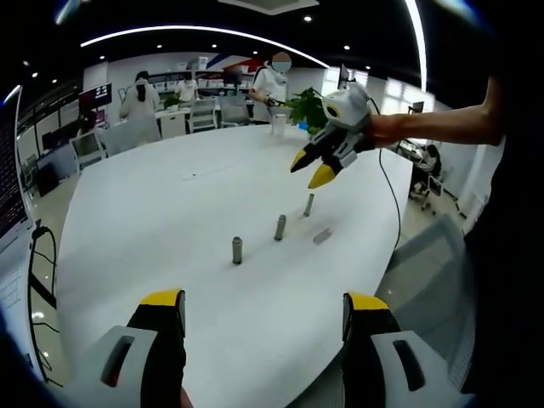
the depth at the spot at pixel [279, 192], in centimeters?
I'd say 50.3 centimeters.

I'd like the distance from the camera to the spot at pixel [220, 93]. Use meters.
It's about 4.560 meters away.

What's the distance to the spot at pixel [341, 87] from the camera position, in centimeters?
Maybe 161.5 centimeters.

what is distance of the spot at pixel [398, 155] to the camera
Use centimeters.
Approximately 136.8 centimeters.

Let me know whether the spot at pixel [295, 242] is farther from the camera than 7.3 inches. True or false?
true

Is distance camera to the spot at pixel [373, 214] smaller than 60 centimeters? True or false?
true

